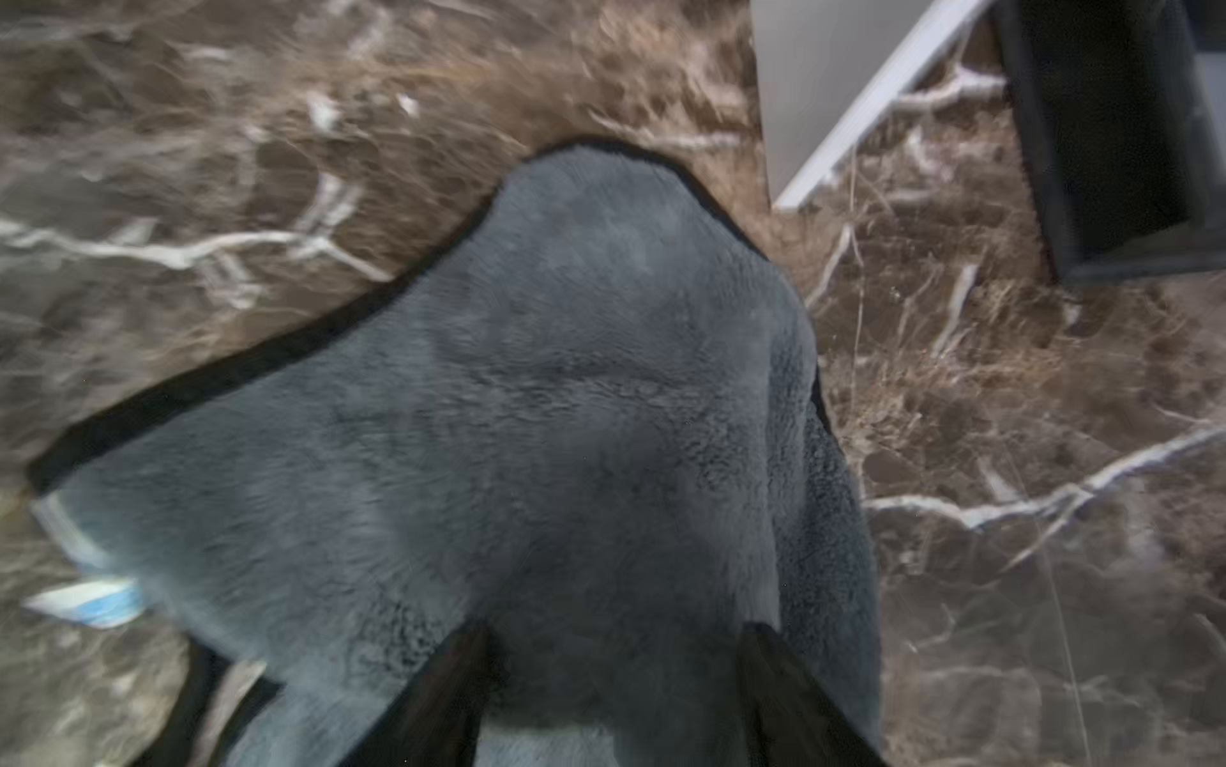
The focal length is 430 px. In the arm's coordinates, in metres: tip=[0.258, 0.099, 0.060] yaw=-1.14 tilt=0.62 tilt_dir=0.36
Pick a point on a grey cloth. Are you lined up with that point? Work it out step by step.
Grey cloth: at (551, 454)
Where the gripper would land if it went straight down: (614, 580)
Gap right in the picture ≈ -0.020 m
Gap up in the picture ≈ 0.039 m
Picture right, in the arm's axes = (cos(yaw), sin(yaw)) = (cos(-1.14), sin(-1.14)) = (0.418, -0.909)
Picture up, in the arm's axes = (-sin(yaw), cos(yaw)) = (0.909, 0.418)
Move = gap right × picture right + gap up × picture up = -0.020 × (0.418, -0.909) + 0.039 × (0.909, 0.418) = (0.027, 0.034) m
Goal = tip + move = (0.258, 0.099) + (0.027, 0.034) = (0.285, 0.133) m
Length of the move = √(0.027² + 0.034²) = 0.043 m
Lined up (within 0.02 m)? 0.043 ≥ 0.02, so no
